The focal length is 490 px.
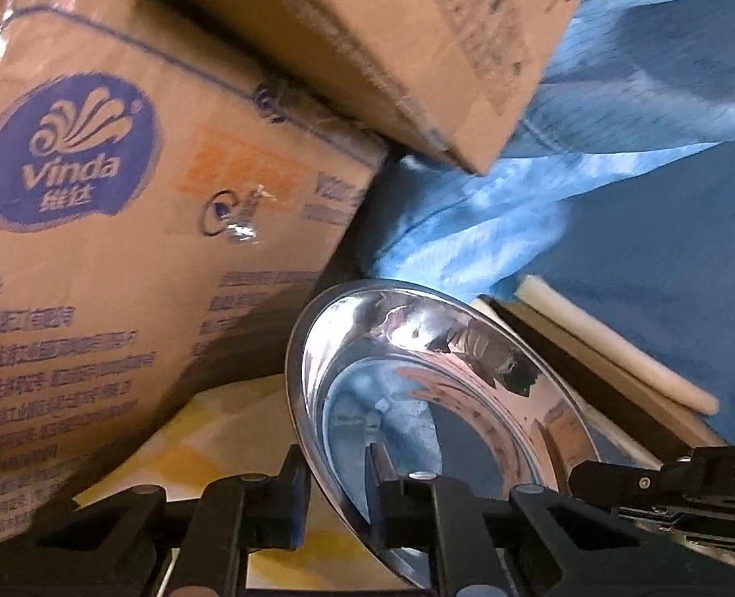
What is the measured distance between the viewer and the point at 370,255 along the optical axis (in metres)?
0.289

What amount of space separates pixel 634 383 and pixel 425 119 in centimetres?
33.1

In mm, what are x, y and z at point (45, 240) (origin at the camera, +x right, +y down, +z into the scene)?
(-74, -15, 97)

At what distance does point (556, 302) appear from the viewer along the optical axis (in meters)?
0.388

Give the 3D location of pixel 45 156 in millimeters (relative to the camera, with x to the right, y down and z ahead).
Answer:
(-68, -32, 87)

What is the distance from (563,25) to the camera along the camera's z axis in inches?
7.86

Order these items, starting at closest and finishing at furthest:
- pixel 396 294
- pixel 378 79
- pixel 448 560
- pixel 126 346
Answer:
pixel 448 560 → pixel 378 79 → pixel 126 346 → pixel 396 294

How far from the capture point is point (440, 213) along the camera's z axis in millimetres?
274

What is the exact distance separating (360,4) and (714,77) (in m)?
0.244

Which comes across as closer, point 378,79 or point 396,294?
point 378,79

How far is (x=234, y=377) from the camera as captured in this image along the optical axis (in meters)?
0.218

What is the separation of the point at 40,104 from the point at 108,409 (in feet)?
0.348

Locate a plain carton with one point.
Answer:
(398, 4)

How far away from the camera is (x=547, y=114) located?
0.225 m

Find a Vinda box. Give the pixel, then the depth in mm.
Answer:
(70,253), 106 mm

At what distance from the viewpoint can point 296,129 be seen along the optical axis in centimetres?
16.3

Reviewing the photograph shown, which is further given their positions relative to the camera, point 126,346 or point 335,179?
point 335,179

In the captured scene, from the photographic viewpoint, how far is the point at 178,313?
15.7cm

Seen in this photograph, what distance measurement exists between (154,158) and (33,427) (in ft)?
0.279
